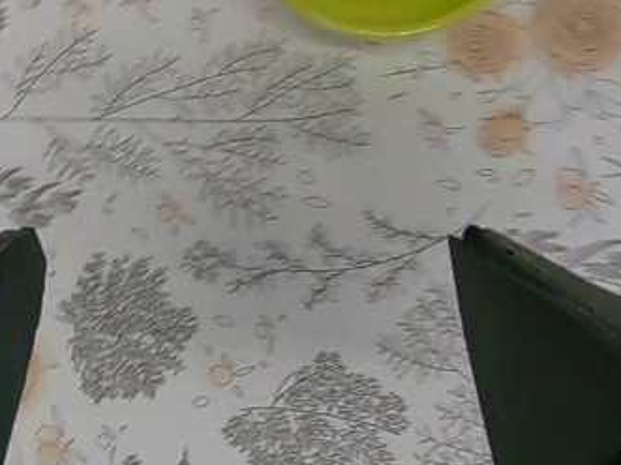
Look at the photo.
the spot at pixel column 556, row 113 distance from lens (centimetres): 30.8
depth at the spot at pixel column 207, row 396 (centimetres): 31.1
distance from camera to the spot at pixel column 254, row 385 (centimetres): 31.1
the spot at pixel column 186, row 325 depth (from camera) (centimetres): 31.1
